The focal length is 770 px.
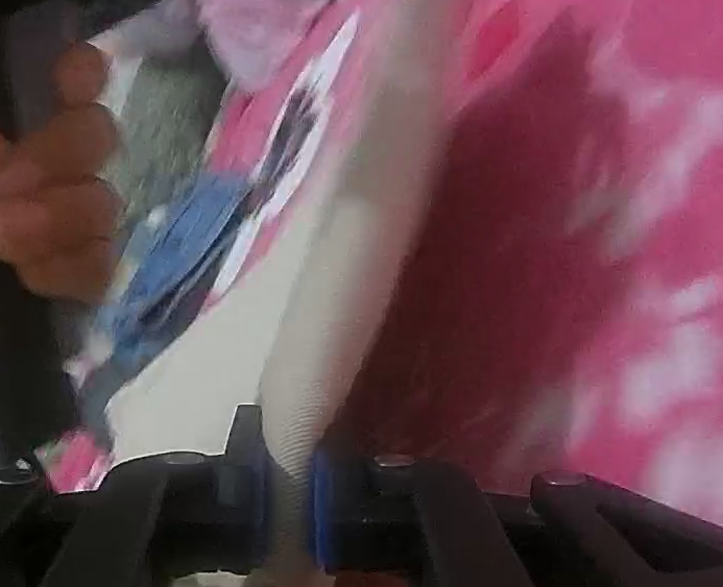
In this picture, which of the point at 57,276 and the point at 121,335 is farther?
the point at 121,335

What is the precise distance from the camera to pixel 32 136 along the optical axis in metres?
0.16

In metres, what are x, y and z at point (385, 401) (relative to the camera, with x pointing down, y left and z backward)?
(0.039, -0.009, -0.280)

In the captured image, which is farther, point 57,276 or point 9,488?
point 57,276

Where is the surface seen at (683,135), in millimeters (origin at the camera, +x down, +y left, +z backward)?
(-40, -86, -191)

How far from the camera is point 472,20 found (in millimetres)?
399

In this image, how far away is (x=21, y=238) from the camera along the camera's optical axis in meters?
0.16

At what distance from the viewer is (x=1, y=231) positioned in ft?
0.51

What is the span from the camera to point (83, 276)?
173 millimetres

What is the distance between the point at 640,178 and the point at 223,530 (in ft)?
0.51

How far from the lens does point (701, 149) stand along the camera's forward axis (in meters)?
0.18

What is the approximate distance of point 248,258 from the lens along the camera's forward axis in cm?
65.1

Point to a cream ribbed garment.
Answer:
(379, 188)

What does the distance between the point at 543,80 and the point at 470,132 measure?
4.5 centimetres

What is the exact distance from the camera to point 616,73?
0.24 meters

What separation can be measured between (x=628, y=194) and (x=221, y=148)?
2.874 ft

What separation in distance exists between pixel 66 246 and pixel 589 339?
12.9cm

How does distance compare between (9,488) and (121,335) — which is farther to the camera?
(121,335)
